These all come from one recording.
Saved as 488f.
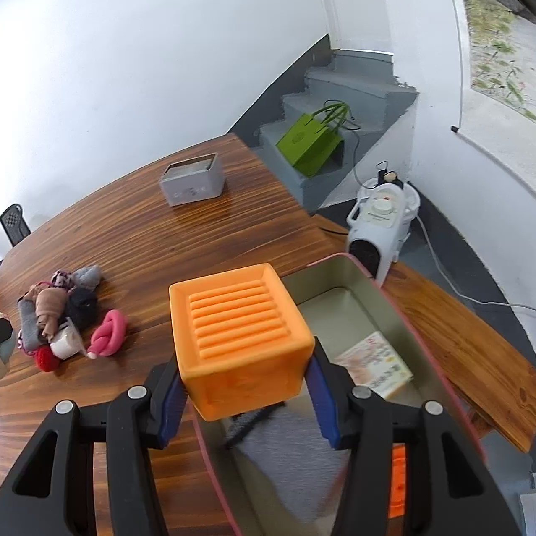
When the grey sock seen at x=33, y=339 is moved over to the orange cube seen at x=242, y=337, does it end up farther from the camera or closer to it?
closer
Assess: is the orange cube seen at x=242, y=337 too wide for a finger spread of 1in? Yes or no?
yes
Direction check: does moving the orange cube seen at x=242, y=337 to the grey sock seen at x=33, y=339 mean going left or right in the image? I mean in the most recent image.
left
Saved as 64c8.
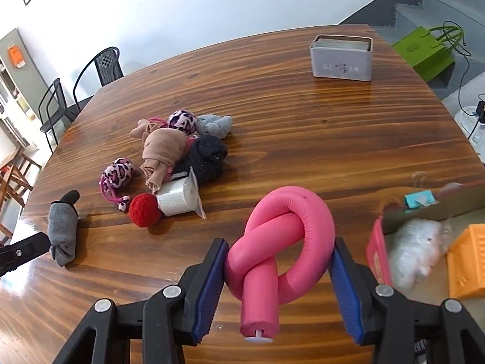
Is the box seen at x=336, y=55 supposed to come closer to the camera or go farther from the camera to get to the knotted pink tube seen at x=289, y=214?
closer
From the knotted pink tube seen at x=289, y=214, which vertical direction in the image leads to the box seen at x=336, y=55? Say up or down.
up
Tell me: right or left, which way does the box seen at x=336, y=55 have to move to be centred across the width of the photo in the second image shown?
left
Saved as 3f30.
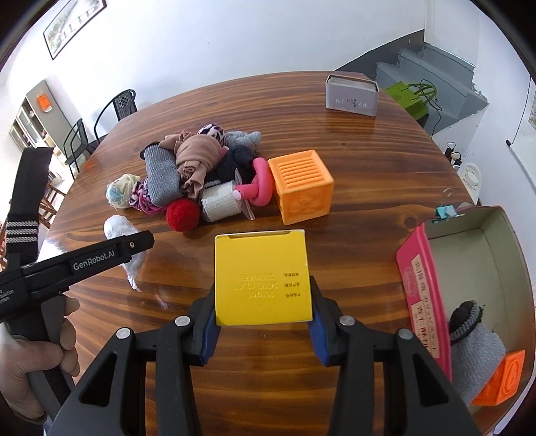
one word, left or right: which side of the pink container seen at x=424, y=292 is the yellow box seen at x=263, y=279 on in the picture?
left
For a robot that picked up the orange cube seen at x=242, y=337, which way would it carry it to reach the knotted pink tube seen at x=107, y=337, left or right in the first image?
left
